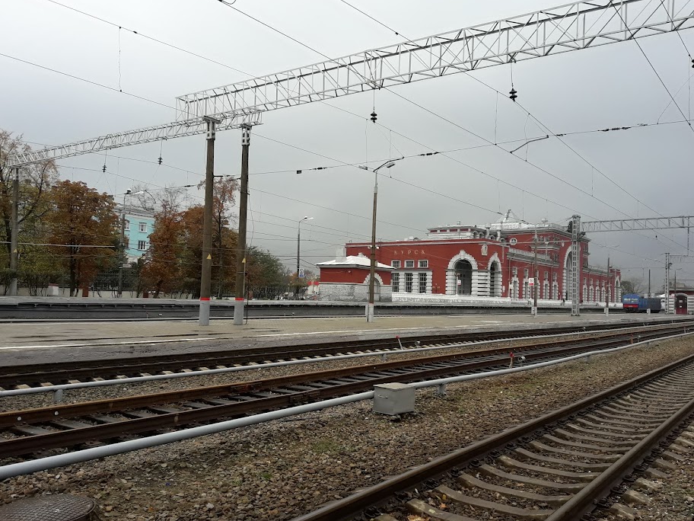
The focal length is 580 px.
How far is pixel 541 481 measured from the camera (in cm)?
578

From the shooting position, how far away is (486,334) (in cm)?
2621

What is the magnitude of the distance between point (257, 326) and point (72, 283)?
2254 cm

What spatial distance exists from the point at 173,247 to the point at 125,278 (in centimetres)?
750

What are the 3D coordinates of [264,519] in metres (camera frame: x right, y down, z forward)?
(-0.68, 2.14, 4.76)

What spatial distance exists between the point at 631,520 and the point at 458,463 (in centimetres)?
176

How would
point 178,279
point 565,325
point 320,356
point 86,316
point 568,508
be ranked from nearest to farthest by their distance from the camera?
1. point 568,508
2. point 320,356
3. point 86,316
4. point 565,325
5. point 178,279

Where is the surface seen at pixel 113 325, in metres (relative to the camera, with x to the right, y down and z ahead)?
(-8.62, 2.41, 21.45)

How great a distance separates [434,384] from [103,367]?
21.5ft

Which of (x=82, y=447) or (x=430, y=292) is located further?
(x=430, y=292)

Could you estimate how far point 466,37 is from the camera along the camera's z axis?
1618cm

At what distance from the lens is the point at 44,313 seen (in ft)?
89.8

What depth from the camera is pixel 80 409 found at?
7.64m

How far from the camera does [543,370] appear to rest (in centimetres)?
1554

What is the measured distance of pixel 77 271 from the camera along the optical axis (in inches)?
1606

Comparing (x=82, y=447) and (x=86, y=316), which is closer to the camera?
(x=82, y=447)

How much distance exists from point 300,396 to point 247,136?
50.0 feet

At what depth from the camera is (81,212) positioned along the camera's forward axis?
39978 mm

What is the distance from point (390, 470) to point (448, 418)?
115 inches

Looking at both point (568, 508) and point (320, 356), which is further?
point (320, 356)

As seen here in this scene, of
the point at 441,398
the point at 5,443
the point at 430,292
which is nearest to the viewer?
the point at 5,443

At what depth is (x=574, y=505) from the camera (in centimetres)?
482

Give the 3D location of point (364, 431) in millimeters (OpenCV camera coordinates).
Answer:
(247, 2347, 7899)
